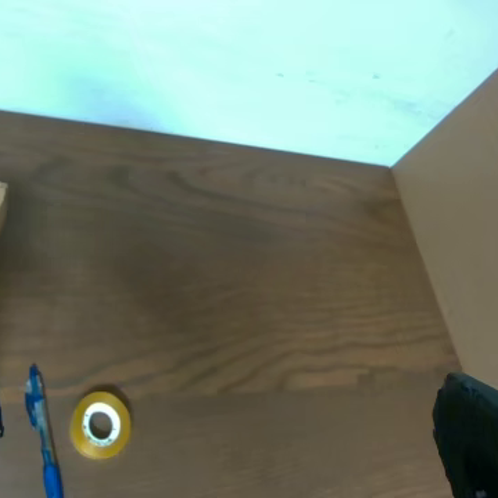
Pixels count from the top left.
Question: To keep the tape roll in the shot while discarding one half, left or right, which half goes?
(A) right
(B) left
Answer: A

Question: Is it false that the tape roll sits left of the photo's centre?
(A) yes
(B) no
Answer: B

